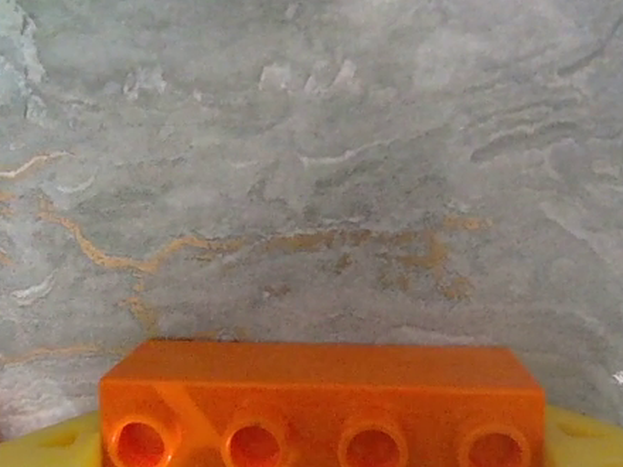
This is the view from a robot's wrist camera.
For this image, determine the depth of the red-orange brick at [322, 433].
1. 78 mm
2. 47 mm
-> 1
Tell me if the spot at [187, 293] is beyond 200 mm from the camera.
1. Yes
2. No
-> 2
From where this photo was taken, how far away is the spot at [242, 452]?
1. 79 mm
2. 40 mm
-> 1
From this vantage point, how far off is the spot at [524, 112]?
1. 62 mm
2. 90 mm
3. 42 mm
-> 2
distance camera the spot at [179, 266]
1. 97 mm
2. 143 mm
-> 1
